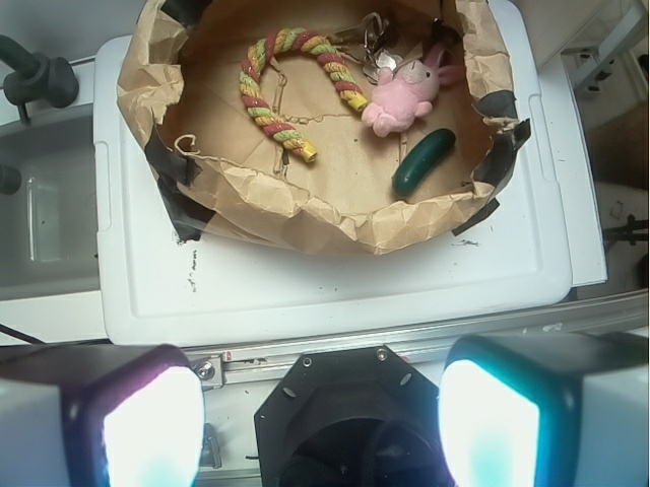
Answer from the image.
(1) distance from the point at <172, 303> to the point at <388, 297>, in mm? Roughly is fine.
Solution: 194 millimetres
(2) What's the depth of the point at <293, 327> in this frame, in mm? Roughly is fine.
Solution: 297 millimetres
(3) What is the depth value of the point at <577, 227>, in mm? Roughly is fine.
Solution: 301 millimetres
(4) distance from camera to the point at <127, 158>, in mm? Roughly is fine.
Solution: 309 millimetres
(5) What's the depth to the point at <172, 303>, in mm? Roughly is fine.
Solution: 300 millimetres
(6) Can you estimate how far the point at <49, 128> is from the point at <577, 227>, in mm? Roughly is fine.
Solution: 540 millimetres
